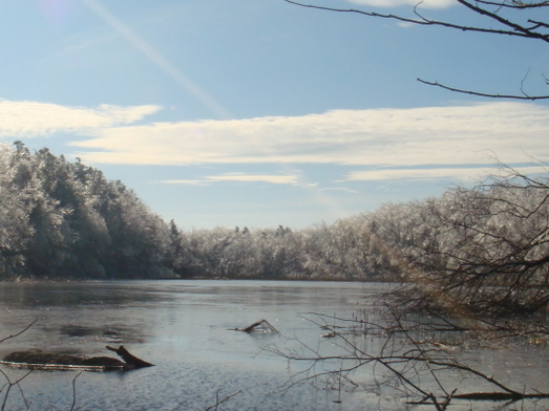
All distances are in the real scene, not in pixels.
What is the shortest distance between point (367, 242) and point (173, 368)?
695 centimetres

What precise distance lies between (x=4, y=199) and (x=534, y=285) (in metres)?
66.9

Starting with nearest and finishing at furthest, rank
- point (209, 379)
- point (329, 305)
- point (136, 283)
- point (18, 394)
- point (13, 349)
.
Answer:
point (18, 394), point (209, 379), point (13, 349), point (329, 305), point (136, 283)

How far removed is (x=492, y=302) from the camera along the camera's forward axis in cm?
597

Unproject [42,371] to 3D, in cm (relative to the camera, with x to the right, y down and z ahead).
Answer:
(-493, 353, 1363)

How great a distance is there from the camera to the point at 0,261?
59.6 metres

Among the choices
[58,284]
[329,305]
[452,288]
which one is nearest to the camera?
[452,288]

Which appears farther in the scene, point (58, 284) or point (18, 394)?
point (58, 284)

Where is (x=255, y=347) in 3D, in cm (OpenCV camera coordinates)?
(-54, 403, 1849)

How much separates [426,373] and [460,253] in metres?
9.08

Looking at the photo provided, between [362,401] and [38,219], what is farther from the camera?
[38,219]

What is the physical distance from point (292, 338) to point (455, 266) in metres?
14.2

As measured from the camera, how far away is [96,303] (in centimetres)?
3398

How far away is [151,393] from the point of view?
39.6 feet

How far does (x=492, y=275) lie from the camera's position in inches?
235

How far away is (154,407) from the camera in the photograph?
11.0 meters

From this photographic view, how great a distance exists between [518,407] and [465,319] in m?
6.43

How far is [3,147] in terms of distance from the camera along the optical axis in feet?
239

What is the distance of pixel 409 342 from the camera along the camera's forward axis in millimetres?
7087

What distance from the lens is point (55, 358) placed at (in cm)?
1441

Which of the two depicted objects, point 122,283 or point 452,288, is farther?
point 122,283

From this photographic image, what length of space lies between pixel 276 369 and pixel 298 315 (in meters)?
13.7

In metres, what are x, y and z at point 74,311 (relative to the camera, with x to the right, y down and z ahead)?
(-8.77, 4.66, 28.18)
